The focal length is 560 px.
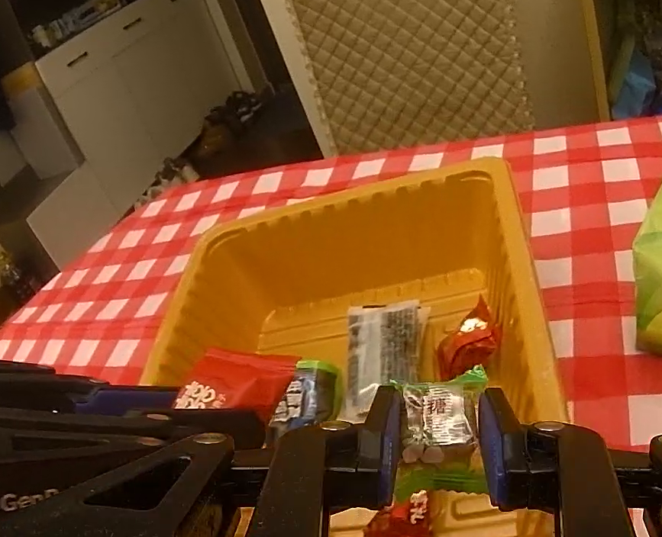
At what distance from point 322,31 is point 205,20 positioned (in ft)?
7.232

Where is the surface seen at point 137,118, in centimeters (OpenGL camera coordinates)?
(-94.1, 69.8, -255.8)

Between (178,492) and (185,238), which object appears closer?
(178,492)

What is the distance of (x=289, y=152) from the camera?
2602 millimetres

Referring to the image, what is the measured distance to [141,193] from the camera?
2593 millimetres

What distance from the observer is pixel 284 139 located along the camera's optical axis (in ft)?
8.940

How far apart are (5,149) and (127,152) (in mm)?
611

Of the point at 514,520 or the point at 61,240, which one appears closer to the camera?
the point at 514,520

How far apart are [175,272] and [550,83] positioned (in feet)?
3.295

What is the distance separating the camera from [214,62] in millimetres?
3043

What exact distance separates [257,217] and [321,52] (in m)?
0.797

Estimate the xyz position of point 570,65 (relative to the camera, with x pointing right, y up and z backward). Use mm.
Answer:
(518, 456, -1130)

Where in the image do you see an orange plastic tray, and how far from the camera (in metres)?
[517, 225], 0.284 metres

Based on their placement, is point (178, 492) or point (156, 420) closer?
point (178, 492)

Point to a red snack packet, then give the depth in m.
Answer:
(227, 386), 0.208 m

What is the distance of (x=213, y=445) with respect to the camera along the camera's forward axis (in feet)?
0.304

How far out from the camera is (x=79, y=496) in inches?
2.85

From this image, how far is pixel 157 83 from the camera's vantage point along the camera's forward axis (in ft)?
8.717

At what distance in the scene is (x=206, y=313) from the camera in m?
0.360

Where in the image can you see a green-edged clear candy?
(436, 415)
